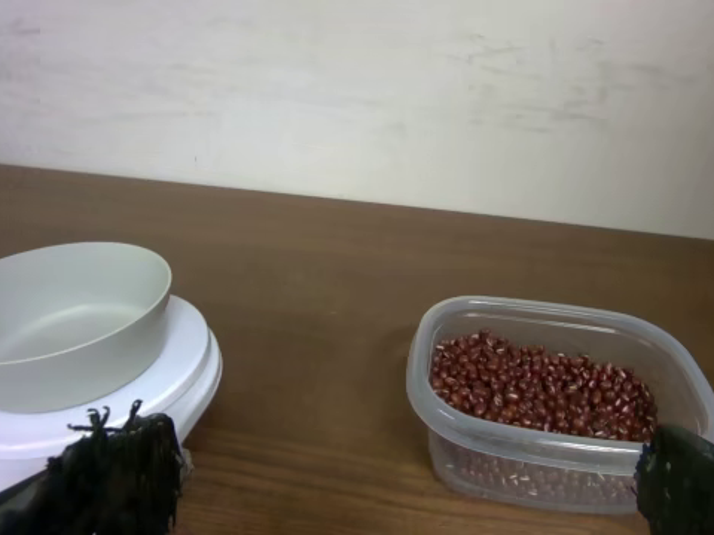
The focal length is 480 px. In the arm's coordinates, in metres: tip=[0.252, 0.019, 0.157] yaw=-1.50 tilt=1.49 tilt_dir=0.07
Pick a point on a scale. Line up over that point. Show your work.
Scale: pixel (2, 445)
Going straight down, the gripper lands: below the picture
Error right in the picture ≈ -0.201 m
Error up in the picture ≈ 0.096 m
Picture right, in the arm's axes = (cos(yaw), sin(yaw)) = (cos(-1.50), sin(-1.50)) = (0.071, -0.997)
Picture up, in the arm's axes = (-sin(yaw), cos(yaw)) = (0.997, 0.071)
Move = error right × picture right + error up × picture up = -0.201 × (0.071, -0.997) + 0.096 × (0.997, 0.071) = (0.081, 0.207) m
Goal = tip + move = (0.252, 0.019) + (0.081, 0.207) = (0.333, 0.226) m
Distance to move = √(0.081² + 0.207²) = 0.222 m
Lined up to begin with (within 0.02 m)? 0.222 ≥ 0.02, so no
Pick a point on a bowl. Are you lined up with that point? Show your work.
Bowl: pixel (55, 321)
Going straight down, the gripper lands: below the picture
Error right in the picture ≈ -0.229 m
Error up in the picture ≈ 0.184 m
Picture right, in the arm's axes = (cos(yaw), sin(yaw)) = (cos(-1.50), sin(-1.50)) = (0.071, -0.997)
Picture up, in the arm's axes = (-sin(yaw), cos(yaw)) = (0.997, 0.071)
Move = error right × picture right + error up × picture up = -0.229 × (0.071, -0.997) + 0.184 × (0.997, 0.071) = (0.167, 0.241) m
Goal = tip + move = (0.252, 0.019) + (0.167, 0.241) = (0.419, 0.260) m
Distance to move = √(0.167² + 0.241²) = 0.293 m
Lined up (within 0.02 m)? 0.293 ≥ 0.02, so no
